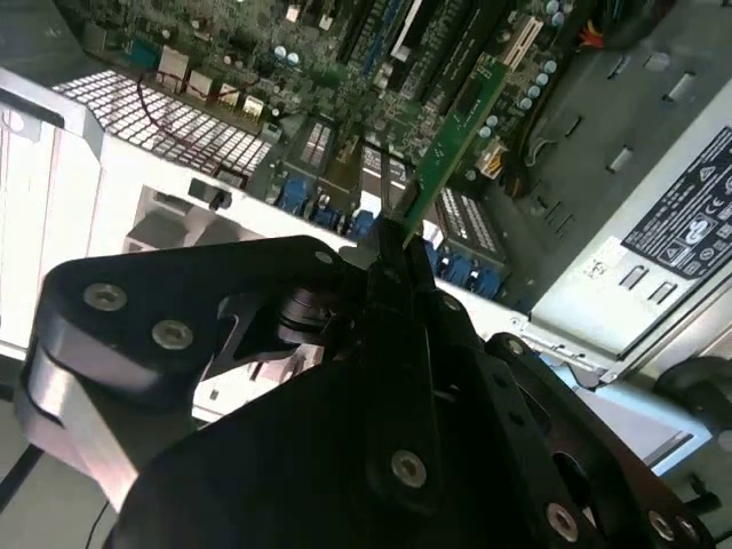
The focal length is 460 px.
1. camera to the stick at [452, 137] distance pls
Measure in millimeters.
158 mm
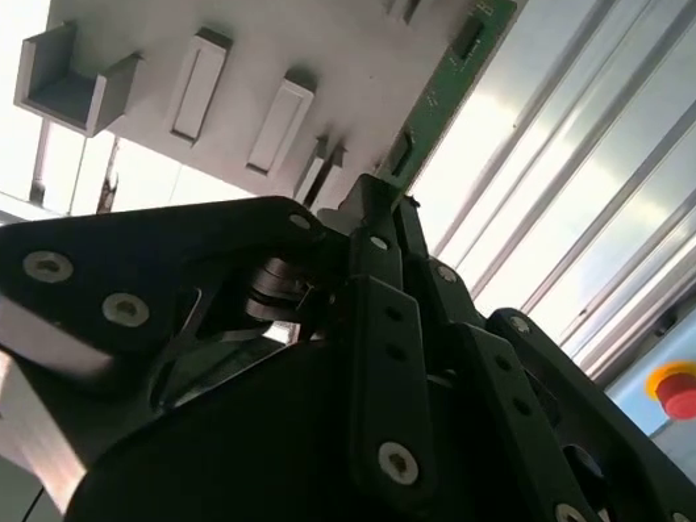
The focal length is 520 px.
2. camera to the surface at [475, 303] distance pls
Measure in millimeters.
356 mm
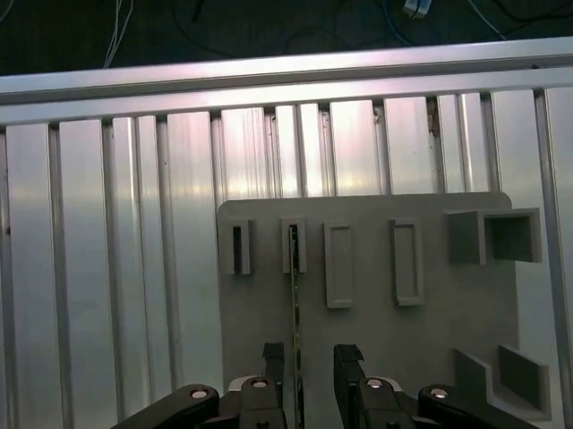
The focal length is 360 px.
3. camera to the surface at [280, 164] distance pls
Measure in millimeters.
258 mm
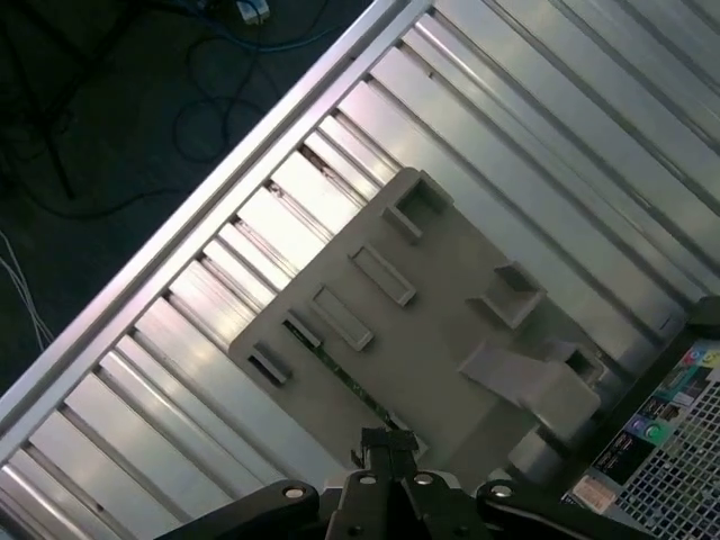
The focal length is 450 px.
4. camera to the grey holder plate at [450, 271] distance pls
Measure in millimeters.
351 mm
